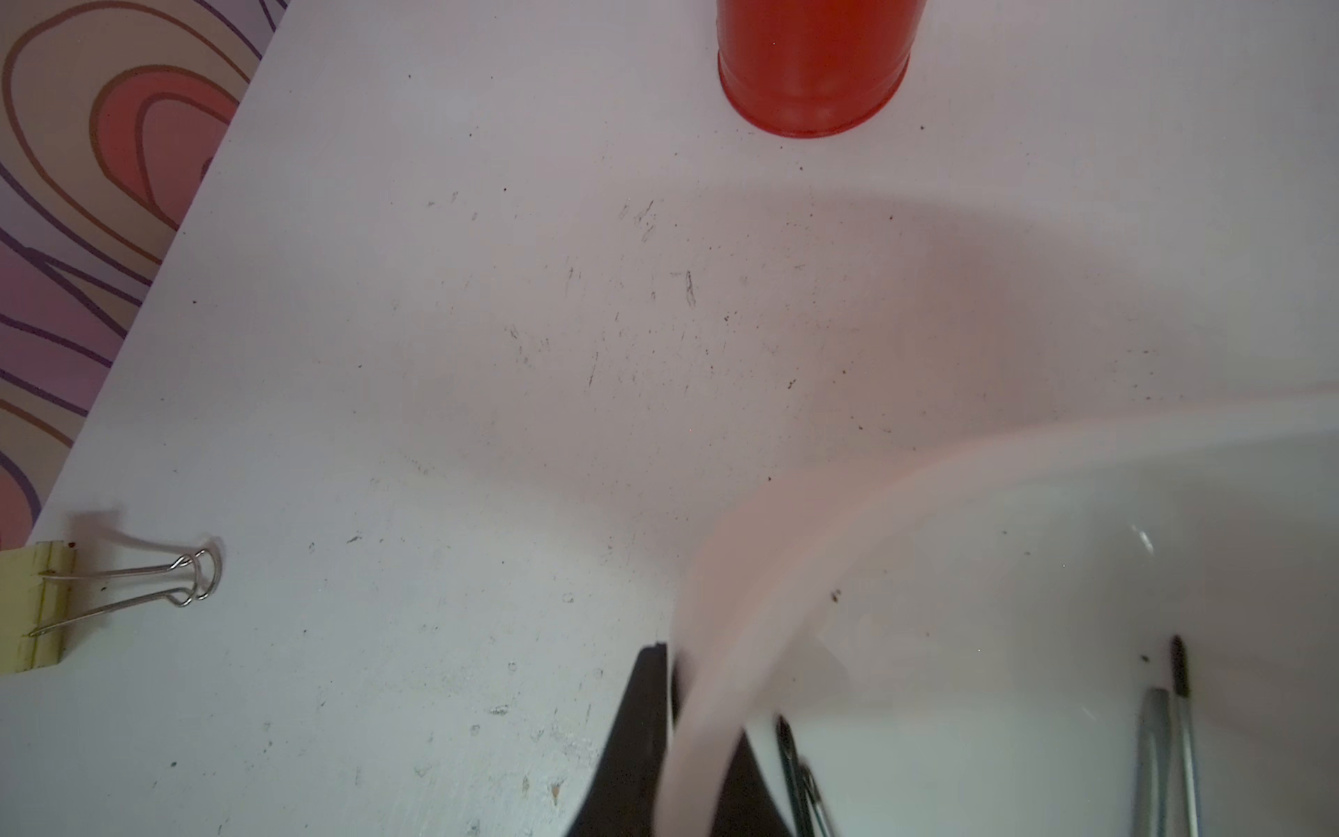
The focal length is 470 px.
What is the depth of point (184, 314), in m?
0.259
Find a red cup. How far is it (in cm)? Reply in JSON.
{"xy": [811, 62], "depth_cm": 19.2}
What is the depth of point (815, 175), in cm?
21.8
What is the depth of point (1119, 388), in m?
0.178
